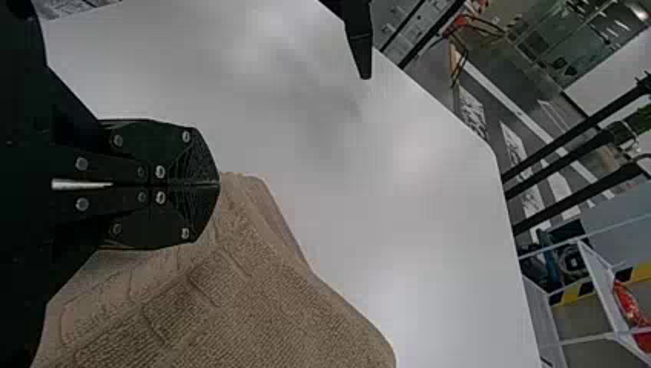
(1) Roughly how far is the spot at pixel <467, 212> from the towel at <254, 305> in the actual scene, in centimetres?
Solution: 37.2 cm
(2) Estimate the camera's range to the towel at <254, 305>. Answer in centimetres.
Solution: 21.7 cm
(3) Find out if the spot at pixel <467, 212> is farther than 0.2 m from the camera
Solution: yes
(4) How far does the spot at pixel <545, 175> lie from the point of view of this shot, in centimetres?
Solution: 210.6 cm
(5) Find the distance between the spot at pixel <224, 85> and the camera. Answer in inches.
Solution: 13.5 in
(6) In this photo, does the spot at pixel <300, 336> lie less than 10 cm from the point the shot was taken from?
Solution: no
